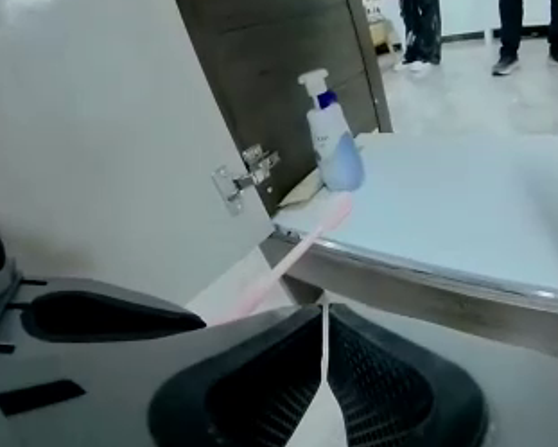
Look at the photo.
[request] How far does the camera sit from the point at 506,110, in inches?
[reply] 31.8in.
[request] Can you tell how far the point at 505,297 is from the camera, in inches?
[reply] 7.1in.
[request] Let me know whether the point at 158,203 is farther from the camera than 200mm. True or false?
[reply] True.
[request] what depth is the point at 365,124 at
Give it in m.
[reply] 0.538m.
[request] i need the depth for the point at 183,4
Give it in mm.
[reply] 246mm.
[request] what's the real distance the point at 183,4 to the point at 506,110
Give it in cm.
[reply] 120.5cm.
